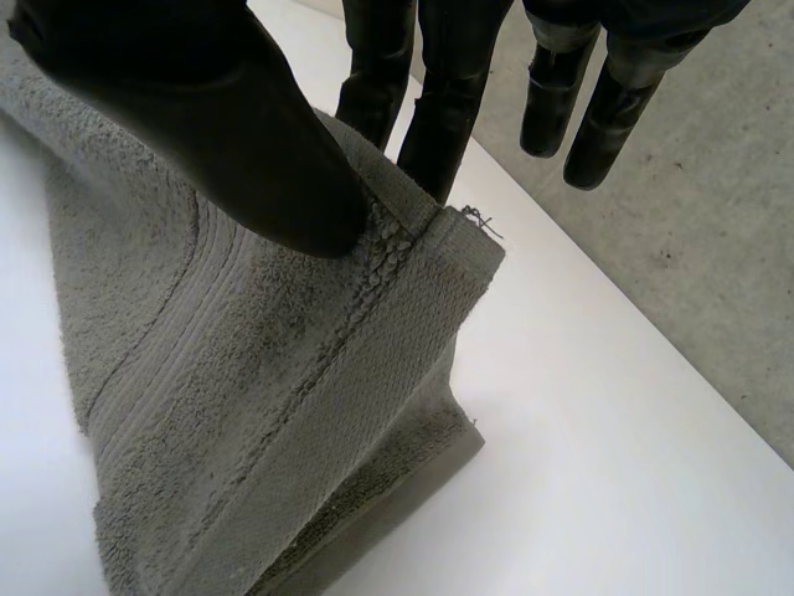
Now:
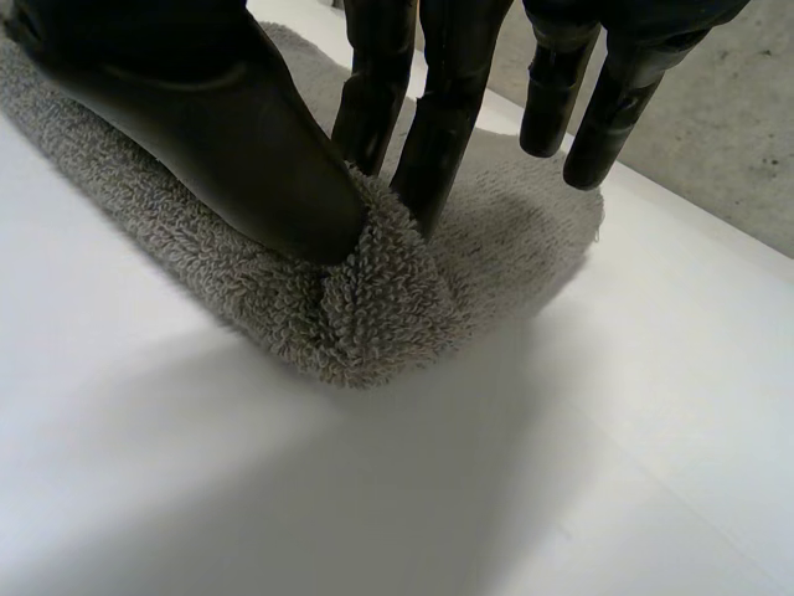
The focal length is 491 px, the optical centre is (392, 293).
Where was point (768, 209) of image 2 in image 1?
[657, 292]
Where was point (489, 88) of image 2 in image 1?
[470, 134]
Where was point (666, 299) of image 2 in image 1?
[504, 356]
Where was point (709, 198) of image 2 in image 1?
[617, 272]
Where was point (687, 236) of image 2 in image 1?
[567, 305]
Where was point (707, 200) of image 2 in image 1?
[615, 273]
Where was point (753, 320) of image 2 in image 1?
[571, 384]
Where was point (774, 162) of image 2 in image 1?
[668, 255]
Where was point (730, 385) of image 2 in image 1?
[514, 427]
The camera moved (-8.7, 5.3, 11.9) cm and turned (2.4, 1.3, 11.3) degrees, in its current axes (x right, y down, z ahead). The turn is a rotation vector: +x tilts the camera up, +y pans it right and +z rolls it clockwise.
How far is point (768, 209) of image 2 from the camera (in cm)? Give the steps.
Match in image 1: (657, 292)
Lens distortion: small
With the camera's turn undone = (657, 292) rotated by (-2.4, -1.3, -11.3) degrees = (639, 262)
Shift in x = 639 − 768 = -129 px
Pixels from centre = 639 − 392 = 247 px
Depth = (focal length × move right − pixels from centre × move ahead) / shift = (491 × (-8.7) − 247 × 11.9) / (-129) = (-4271.7 − 2939.3) / (-129) = -7211 / (-129) = 55.9 cm
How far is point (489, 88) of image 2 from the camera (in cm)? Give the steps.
Match in image 1: (470, 134)
Lens distortion: small
With the camera's turn undone = (470, 134) rotated by (-2.4, -1.3, -11.3) degrees = (428, 146)
Shift in x = 428 − 489 = -61 px
Pixels from centre = 428 − 392 = 36 px
Depth = (focal length × move right − pixels from centre × move ahead) / shift = (491 × (-8.7) − 36 × 11.9) / (-61) = (-4271.7 − 428.4) / (-61) = -4700.1 / (-61) = 77.1 cm
